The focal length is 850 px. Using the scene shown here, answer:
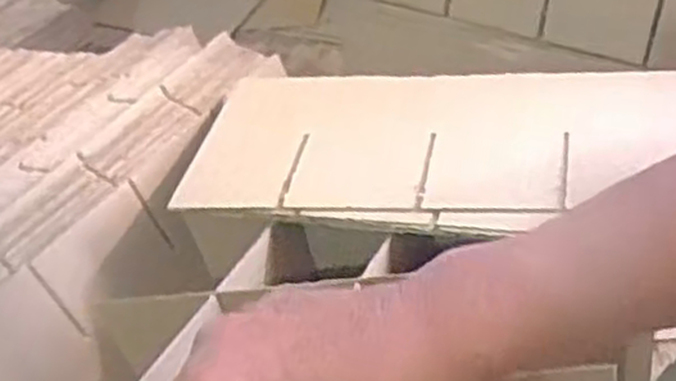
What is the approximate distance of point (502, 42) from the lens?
63.7 centimetres

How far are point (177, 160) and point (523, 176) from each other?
24.7 cm

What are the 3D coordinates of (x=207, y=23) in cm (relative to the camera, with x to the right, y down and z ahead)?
(-14.5, -18.9, 100.0)

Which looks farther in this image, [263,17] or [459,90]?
[263,17]

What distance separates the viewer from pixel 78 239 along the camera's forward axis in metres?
0.560

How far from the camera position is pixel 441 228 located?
48.2 cm

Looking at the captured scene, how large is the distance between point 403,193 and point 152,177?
0.189 metres

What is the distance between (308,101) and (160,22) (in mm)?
456

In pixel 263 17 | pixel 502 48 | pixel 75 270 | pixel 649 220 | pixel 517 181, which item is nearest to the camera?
pixel 649 220

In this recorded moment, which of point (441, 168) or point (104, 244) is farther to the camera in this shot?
point (104, 244)

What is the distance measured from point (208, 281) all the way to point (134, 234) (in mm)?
61

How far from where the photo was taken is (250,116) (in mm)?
587

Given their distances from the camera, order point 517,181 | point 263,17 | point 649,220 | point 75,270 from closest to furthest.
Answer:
point 649,220, point 517,181, point 75,270, point 263,17

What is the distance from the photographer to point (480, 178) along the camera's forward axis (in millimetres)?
498

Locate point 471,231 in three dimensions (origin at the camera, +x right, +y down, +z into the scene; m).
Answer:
(0.075, 0.023, 0.475)

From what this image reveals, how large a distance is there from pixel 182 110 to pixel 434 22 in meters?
0.203

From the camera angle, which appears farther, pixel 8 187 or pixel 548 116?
pixel 8 187

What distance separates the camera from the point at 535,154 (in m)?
0.507

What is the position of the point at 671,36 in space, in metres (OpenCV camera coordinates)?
(0.233, -0.108, 0.569)

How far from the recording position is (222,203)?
1.741ft

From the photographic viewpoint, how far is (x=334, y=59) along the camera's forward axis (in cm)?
89.3

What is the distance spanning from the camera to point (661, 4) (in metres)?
0.572

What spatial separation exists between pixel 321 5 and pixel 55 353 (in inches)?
19.49
